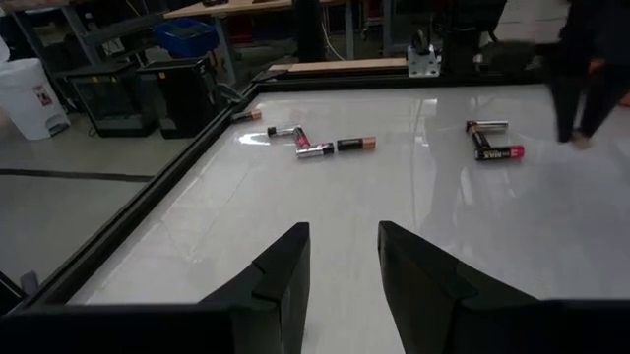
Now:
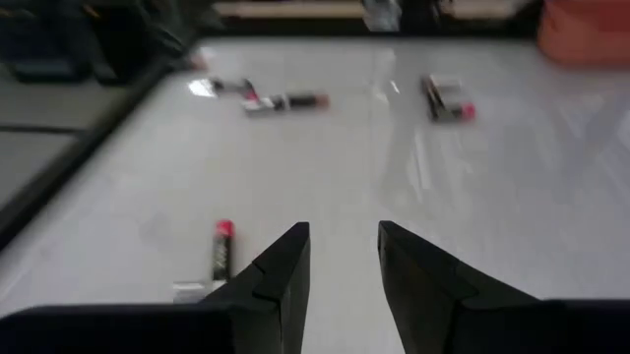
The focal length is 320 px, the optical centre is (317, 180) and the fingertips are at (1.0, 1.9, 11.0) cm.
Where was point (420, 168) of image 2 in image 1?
[467, 204]
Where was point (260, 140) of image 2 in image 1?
[310, 180]
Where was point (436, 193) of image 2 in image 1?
[482, 225]
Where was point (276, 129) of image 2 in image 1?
[324, 171]
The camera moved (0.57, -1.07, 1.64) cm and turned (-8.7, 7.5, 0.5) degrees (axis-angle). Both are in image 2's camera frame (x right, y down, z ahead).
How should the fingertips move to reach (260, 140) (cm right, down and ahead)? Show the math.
In image 1: (310, 180)
Lens distortion: small
Without the rotation = (310, 180) rotated by (8.7, -7.5, -0.5) degrees = (267, 131)
Shift in y = 131 - 140 = -9 px, too small to triangulate
Depth by eye ≈ 34.1 cm
Right of the camera = (x - centre x) · depth / focal length = (260 - 317) · 34.1 / 320 = -6.1 cm
Down from the camera = (y - centre y) · depth / focal length = (140 - 180) · 34.1 / 320 = -4.3 cm
Offset = (right, down, depth) - fingertips = (-6.1, -4.3, 34.1) - (1.0, 1.9, 11.0) = (-7.1, -6.2, 23.1) cm
Between the fingers? no
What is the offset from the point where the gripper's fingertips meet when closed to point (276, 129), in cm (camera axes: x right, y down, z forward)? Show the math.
In image 1: (324, 171)
Lens distortion: small
Without the rotation = (324, 171) rotated by (8.7, -7.5, -0.5) degrees = (281, 122)
Shift in y = 122 - 129 = -7 px, too small to triangulate
Depth by eye ≈ 35.5 cm
Right of the camera = (x - centre x) · depth / focal length = (276 - 317) · 35.5 / 320 = -4.5 cm
Down from the camera = (y - centre y) · depth / focal length = (129 - 180) · 35.5 / 320 = -5.7 cm
Offset = (right, down, depth) - fingertips = (-4.5, -5.7, 35.5) - (1.0, 1.9, 11.0) = (-5.5, -7.6, 24.5) cm
Between the fingers? no
